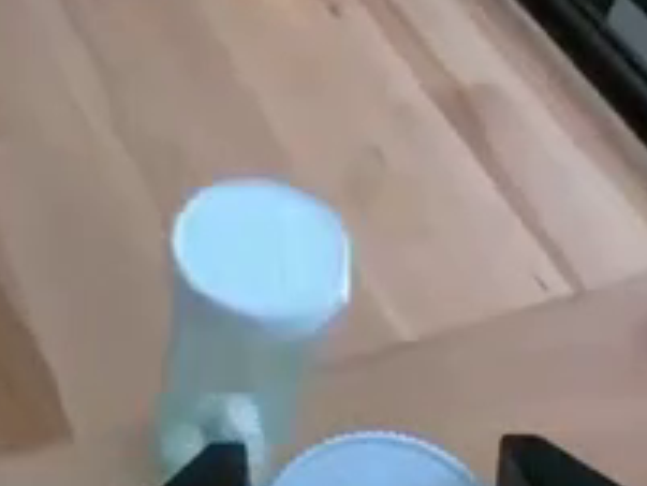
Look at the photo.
Which is the more faraway one, the spot at pixel x=529, y=217 or the spot at pixel x=278, y=339?
A. the spot at pixel x=529, y=217
B. the spot at pixel x=278, y=339
A.
how far away is the spot at pixel x=432, y=259 from the camera in this shot
A. 45.1 centimeters
B. 23.7 centimeters
A.
What is the distance between the camera and the spot at pixel x=320, y=252?
A. 28.4 centimeters
B. 15.3 centimeters
C. 52.6 centimeters
D. 8.3 centimeters
B.
